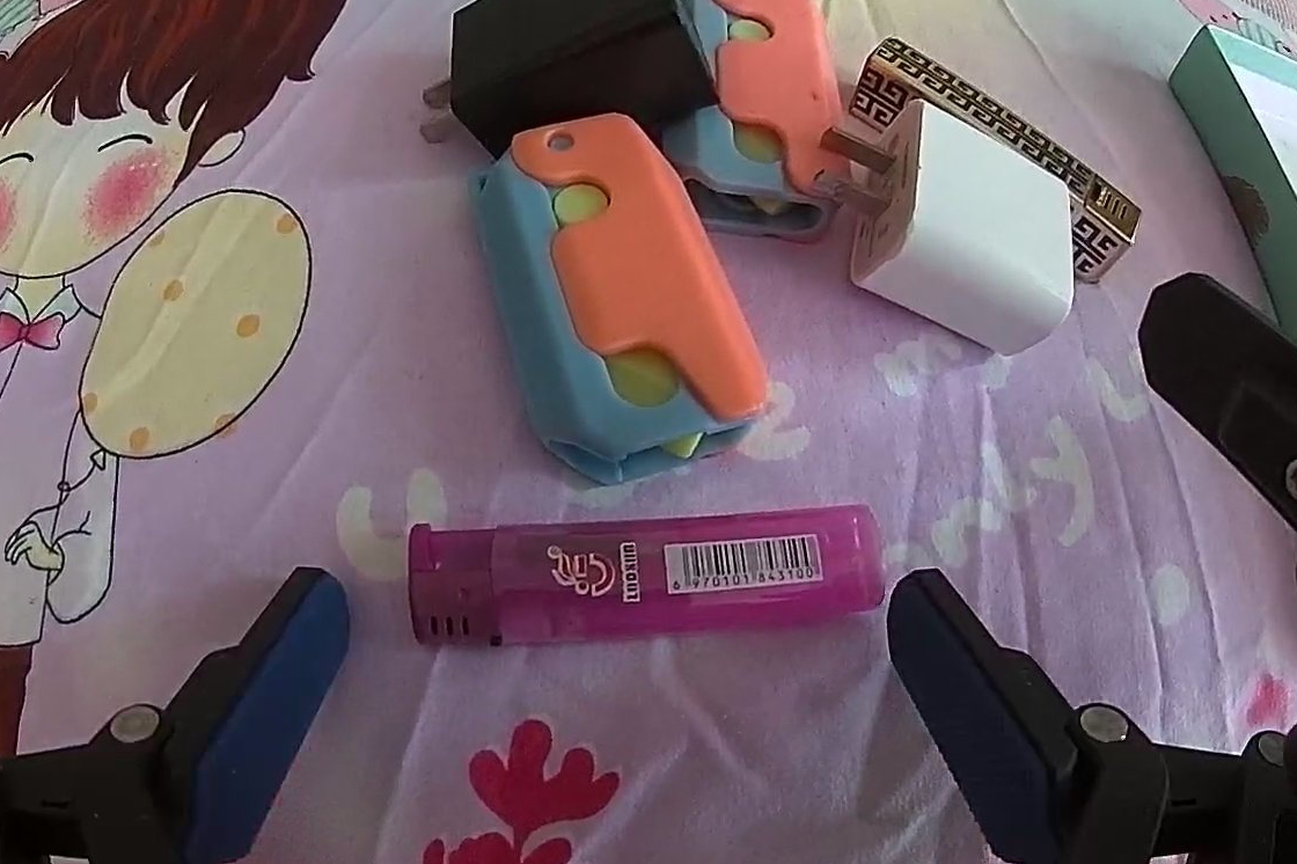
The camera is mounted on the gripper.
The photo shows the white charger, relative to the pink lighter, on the right.
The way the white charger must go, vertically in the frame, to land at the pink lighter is down.
